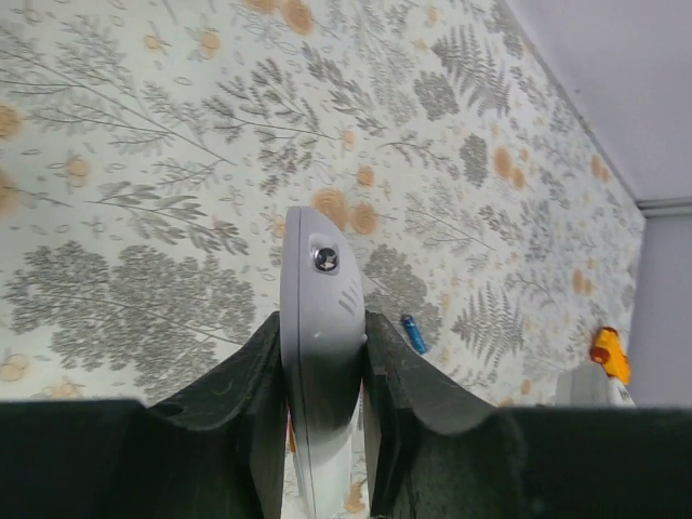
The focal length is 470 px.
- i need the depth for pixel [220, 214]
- The depth is 33.1 centimeters.
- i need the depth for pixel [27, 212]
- The depth is 25.5 centimeters.
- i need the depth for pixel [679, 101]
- The depth is 67.9 centimeters.
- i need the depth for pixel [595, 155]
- The depth is 77.4 centimeters.
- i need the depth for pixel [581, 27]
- The depth is 61.7 centimeters.
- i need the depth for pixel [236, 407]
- The depth is 7.5 centimeters.
